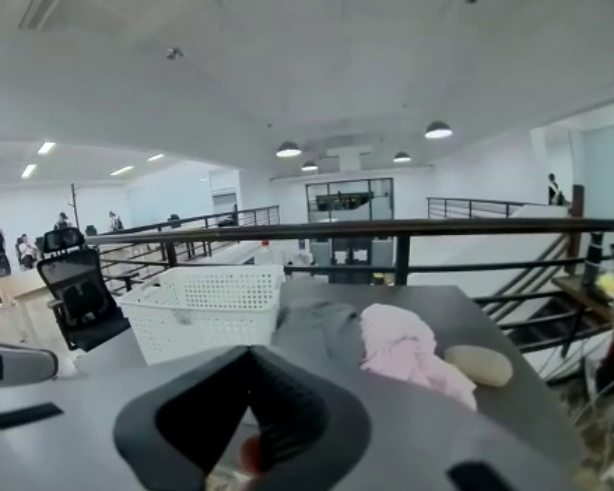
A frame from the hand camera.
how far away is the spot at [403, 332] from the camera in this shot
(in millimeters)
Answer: 378 mm.
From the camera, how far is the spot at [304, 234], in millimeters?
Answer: 1052 mm.
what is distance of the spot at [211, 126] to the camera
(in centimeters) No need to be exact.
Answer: 354 cm.
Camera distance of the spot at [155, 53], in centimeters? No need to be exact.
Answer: 192 cm.
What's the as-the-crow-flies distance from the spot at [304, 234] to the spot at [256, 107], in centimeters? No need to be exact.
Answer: 432 cm.
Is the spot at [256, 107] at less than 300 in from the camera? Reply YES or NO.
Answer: YES.
